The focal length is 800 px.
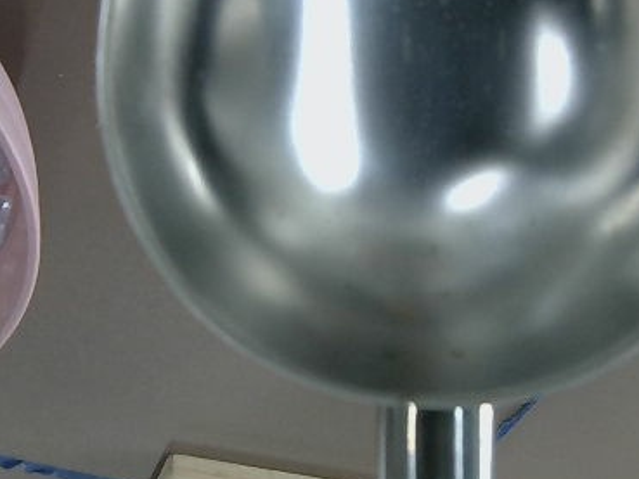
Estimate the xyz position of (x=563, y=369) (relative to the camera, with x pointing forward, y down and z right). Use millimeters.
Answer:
(119, 19, 37)

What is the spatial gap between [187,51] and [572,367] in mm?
81

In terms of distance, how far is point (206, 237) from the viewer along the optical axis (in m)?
0.125

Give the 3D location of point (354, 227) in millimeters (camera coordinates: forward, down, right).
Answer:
(123, -2, 5)

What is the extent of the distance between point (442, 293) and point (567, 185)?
0.028 meters

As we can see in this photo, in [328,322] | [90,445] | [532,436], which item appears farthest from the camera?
[532,436]

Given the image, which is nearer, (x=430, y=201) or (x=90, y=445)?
(x=430, y=201)

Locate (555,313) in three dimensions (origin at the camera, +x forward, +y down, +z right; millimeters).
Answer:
(118, 11, 35)

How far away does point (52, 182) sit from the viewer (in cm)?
37.6

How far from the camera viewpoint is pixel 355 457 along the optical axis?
526 mm

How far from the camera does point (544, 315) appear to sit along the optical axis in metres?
0.118

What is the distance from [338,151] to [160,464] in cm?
42.3

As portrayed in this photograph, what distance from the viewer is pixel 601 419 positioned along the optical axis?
0.531 m

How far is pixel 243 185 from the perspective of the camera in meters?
0.127

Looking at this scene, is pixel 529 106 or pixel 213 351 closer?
pixel 529 106

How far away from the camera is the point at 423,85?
13.1 centimetres

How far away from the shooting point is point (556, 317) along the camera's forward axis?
11.8 cm

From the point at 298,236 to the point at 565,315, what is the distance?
4.2cm

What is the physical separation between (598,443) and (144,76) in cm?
49.6

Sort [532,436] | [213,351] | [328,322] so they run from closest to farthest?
[328,322], [213,351], [532,436]

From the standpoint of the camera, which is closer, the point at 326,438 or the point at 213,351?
the point at 213,351

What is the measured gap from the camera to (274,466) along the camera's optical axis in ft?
1.712

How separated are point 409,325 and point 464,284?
0.035 feet
